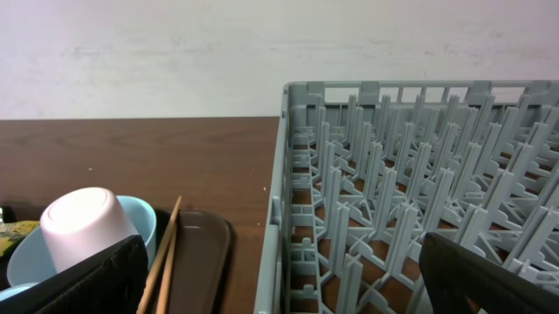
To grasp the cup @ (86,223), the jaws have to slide left.
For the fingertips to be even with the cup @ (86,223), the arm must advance 11.2 cm.
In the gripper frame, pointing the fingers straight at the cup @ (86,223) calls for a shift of 15.6 cm left and 7.4 cm down.
